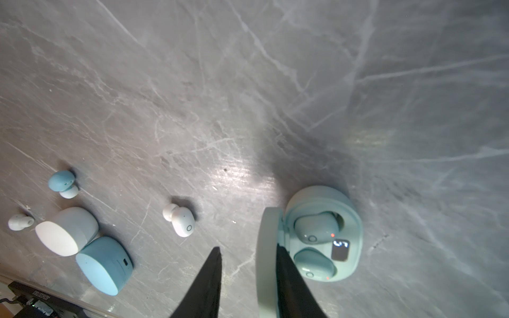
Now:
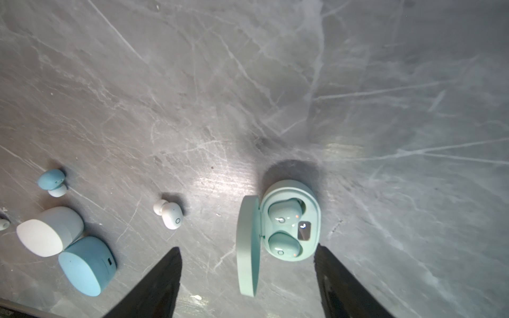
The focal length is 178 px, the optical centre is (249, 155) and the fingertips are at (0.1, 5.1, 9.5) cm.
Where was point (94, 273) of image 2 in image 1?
[109, 275]
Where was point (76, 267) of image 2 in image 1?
[92, 268]
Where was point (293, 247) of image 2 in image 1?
[325, 269]
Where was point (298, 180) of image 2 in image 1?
[332, 186]
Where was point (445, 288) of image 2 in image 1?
out of view
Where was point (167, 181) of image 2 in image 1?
[176, 183]
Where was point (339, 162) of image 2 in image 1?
[390, 163]
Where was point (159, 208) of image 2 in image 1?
[169, 214]
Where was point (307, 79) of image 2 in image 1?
[349, 53]
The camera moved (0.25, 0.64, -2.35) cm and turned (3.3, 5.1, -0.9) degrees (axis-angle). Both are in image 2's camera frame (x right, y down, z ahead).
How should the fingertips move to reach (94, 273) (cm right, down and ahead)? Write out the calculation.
Same point in image 1: (109, 275)
Lens distortion: small
With the camera's turn undone = (109, 275) rotated by (-3.3, -5.1, 0.9) degrees = (72, 299)
Disparity in y = 299 - 273 = 26 px
Pixels from centre = 299 - 155 = 144 px
Depth = (focal length * move down - pixels from centre * move ahead) / disparity = (178 * 0.64 - 144 * (-2.35)) / 26 = (113.92 - (-338.4)) / 26 = 452.32 / 26 = 17.4 cm
Right of the camera ≈ -15.1 cm
Down from the camera ≈ 10.8 cm
Offset = (right, down, depth) - fingertips = (-15.1, 10.8, 17.4) - (0.1, 5.1, 9.5) = (-15.2, 5.7, 7.9) cm
Between the fingers? no
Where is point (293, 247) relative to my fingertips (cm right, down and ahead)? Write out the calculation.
Same point in image 1: (325, 269)
Lens distortion: small
With the camera's turn undone = (325, 269) rotated by (-3.3, -5.1, 0.9) degrees = (308, 281)
Disparity in y = 281 - 247 = 34 px
Pixels from centre = 281 - 155 = 126 px
Depth = (focal length * move down - pixels from centre * move ahead) / disparity = (178 * 0.64 - 126 * (-2.35)) / 34 = (113.92 - (-296.1)) / 34 = 410.02 / 34 = 12.1 cm
Right of the camera ≈ 3.0 cm
Down from the camera ≈ 5.8 cm
Offset = (right, down, depth) - fingertips = (3.0, 5.8, 12.1) - (0.1, 5.1, 9.5) = (2.9, 0.7, 2.6) cm
Between the fingers? no
